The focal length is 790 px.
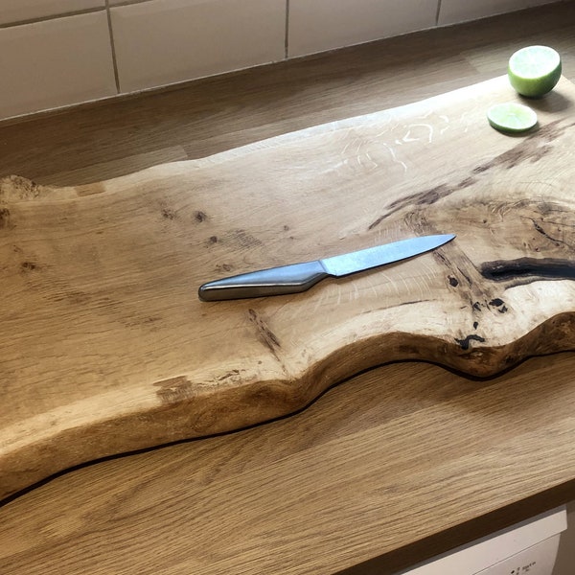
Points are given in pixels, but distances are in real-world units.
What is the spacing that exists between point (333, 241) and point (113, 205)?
234 mm

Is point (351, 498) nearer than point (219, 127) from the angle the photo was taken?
Yes

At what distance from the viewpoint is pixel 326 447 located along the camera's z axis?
689 millimetres

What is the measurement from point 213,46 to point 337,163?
0.33 metres

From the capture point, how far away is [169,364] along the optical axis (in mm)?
691

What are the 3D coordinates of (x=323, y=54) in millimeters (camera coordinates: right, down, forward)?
(54, -352, 1198)

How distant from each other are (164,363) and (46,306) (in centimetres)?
13

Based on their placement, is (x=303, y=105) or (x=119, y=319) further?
(x=303, y=105)

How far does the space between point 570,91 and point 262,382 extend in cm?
60

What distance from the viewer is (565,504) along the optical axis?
2.39ft

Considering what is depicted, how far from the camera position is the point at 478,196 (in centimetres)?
87

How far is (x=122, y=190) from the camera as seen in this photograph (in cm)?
85

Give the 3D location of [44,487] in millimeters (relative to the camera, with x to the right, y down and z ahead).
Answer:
(-203, 167, 664)

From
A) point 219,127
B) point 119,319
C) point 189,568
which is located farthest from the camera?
point 219,127

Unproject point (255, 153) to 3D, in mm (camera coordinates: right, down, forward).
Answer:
(-37, -153, 910)

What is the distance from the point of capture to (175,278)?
2.53 feet

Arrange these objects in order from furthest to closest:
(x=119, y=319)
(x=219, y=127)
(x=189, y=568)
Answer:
(x=219, y=127) → (x=119, y=319) → (x=189, y=568)

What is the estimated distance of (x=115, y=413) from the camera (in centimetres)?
65

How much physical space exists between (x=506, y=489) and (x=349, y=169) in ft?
1.31

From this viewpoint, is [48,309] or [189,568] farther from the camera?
[48,309]

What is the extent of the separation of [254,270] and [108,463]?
23cm

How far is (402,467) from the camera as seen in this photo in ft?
2.22

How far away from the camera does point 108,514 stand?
0.64 metres
